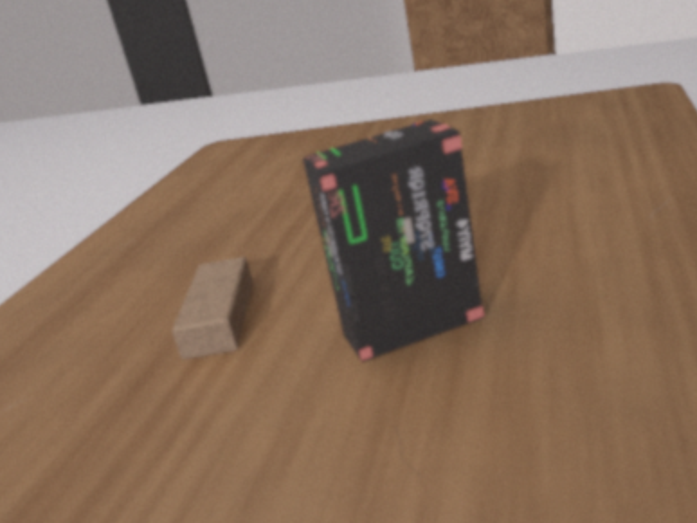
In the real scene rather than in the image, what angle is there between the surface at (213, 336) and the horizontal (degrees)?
around 90 degrees
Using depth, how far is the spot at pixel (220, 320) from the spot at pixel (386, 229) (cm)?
around 7 cm
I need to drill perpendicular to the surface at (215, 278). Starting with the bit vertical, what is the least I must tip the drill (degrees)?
around 0 degrees
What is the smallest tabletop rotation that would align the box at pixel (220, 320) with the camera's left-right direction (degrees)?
around 89 degrees
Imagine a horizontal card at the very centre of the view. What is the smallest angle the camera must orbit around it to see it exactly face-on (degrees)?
around 65 degrees
